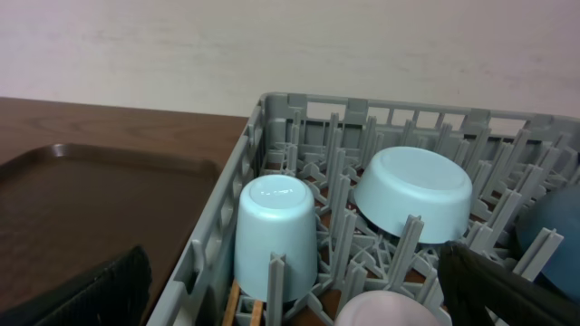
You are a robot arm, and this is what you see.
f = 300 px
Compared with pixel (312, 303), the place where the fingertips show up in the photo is higher.
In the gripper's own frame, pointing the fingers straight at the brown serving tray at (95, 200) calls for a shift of 24 centimetres left and 12 centimetres down.
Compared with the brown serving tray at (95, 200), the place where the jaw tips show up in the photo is lower.
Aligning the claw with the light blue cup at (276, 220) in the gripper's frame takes 1 centimetre left and 5 centimetres down.
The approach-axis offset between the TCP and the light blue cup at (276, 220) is 10 centimetres.
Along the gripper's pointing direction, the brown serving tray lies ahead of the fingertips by 24 centimetres.
